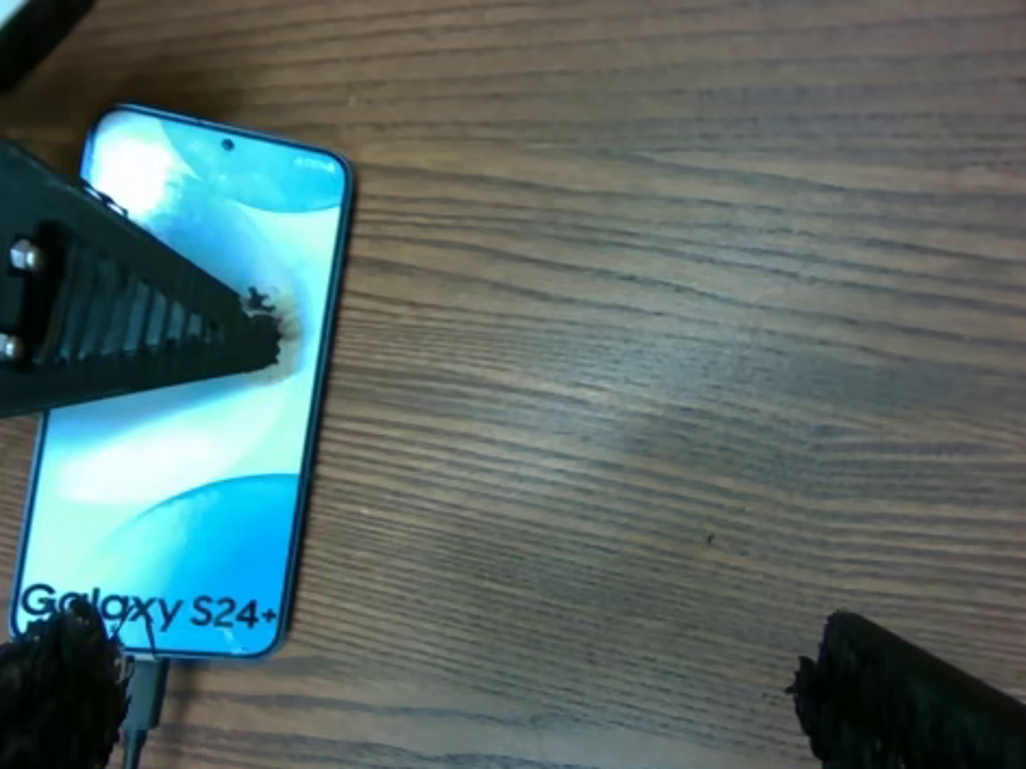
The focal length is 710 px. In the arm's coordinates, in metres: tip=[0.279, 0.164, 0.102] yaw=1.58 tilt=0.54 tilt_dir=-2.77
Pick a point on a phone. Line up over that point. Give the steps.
Phone: at (172, 465)
Where the gripper would land: (559, 535)
Offset right in the image ≈ -0.116 m
Offset up in the image ≈ 0.019 m
Image right, in the arm's axes = (cos(yaw), sin(yaw)) = (cos(1.58), sin(1.58)) = (-0.009, 1.000)
Image up, in the arm's axes = (-sin(yaw), cos(yaw)) = (-1.000, -0.009)
Move = offset right · image right + offset up · image up = -0.116 · (-0.009, 1.000) + 0.019 · (-1.000, -0.009) = (-0.018, -0.116) m
Target = tip + move = (0.279, 0.164) + (-0.018, -0.116) = (0.261, 0.048) m
Length of the move = √((-0.018)² + (-0.116)²) = 0.117 m
Lined up to begin with (within 0.02 m)? 0.117 ≥ 0.02, so no
